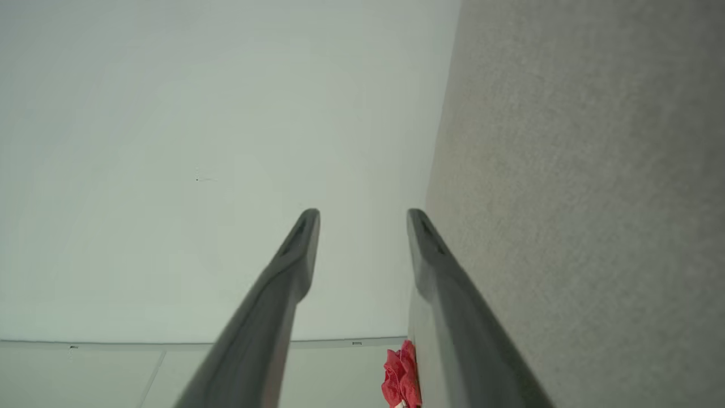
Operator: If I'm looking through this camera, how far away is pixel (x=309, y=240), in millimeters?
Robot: It's roughly 97 mm from the lens.
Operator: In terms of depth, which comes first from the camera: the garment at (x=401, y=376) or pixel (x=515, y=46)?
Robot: That's pixel (x=515, y=46).
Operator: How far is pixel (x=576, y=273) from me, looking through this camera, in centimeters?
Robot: Roughly 15.1 cm.
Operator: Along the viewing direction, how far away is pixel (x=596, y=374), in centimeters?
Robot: 14.1 cm from the camera.
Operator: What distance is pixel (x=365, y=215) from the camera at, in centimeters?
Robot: Somewhere near 75.1 cm.
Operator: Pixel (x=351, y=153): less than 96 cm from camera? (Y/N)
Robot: Y
